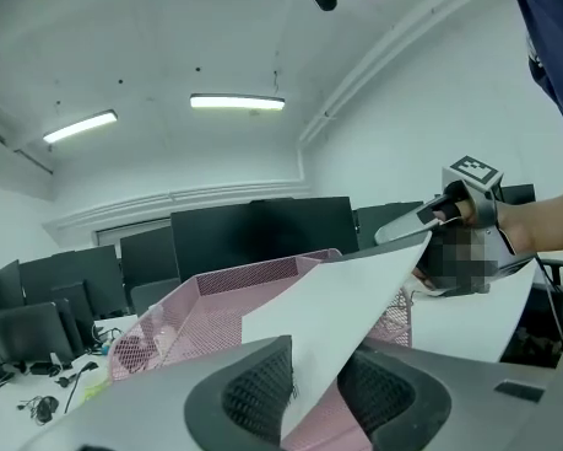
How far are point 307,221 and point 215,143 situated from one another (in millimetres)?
3212

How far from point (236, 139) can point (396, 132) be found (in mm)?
2572

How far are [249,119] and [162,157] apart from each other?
1601 mm

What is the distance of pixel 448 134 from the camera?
127.3 centimetres

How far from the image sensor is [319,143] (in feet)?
11.057

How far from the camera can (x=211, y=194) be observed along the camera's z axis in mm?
3067

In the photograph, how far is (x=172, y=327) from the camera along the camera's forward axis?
0.194 metres

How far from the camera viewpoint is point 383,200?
7.178 feet

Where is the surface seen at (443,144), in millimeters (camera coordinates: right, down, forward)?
(1523, -850, 1341)

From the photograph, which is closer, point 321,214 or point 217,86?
point 321,214

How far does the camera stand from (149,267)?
747 millimetres

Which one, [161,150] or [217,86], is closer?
[217,86]

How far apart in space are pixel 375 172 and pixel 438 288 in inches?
96.51

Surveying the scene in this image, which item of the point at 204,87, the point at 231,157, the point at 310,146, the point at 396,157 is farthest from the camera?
the point at 310,146

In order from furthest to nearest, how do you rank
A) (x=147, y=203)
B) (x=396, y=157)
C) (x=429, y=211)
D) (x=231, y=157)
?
(x=231, y=157)
(x=147, y=203)
(x=396, y=157)
(x=429, y=211)

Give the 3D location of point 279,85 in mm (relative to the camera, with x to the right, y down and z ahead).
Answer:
(-96, -2079, 2474)

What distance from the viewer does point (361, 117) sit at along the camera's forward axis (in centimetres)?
232.4

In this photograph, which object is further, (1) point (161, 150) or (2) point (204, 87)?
(1) point (161, 150)

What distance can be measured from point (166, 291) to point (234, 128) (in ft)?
10.925

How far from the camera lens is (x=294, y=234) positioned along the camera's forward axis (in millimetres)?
503

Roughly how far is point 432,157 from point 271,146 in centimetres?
266.1

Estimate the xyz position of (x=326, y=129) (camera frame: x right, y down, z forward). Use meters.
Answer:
(0.761, -1.730, 3.099)

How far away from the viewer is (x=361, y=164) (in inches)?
97.23
